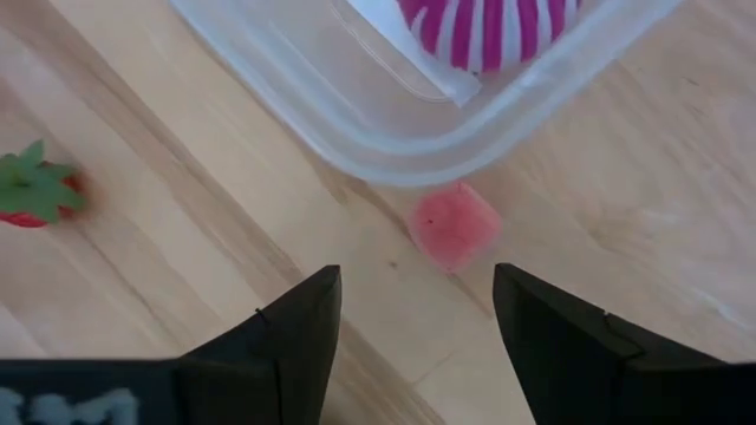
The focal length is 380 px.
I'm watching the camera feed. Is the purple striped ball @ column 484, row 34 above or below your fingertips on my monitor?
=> The purple striped ball @ column 484, row 34 appears above the fingertips in the photo.
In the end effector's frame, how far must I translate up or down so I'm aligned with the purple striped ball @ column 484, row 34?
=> Move the gripper 6.6 centimeters up.
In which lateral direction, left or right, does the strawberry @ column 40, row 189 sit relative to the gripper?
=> The strawberry @ column 40, row 189? left.
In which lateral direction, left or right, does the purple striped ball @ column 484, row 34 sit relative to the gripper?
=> The purple striped ball @ column 484, row 34? right.
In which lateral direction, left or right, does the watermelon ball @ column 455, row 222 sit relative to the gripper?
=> The watermelon ball @ column 455, row 222? right.
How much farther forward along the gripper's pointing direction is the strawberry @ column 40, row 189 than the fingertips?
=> 6.2 centimeters along the approach axis.
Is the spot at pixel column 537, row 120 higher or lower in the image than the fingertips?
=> In the image, the spot at pixel column 537, row 120 appears higher than the fingertips.
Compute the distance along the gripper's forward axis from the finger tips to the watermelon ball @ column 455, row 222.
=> Approximately 2.8 centimeters.
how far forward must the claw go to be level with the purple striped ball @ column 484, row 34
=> About 2.7 centimeters, forward only.
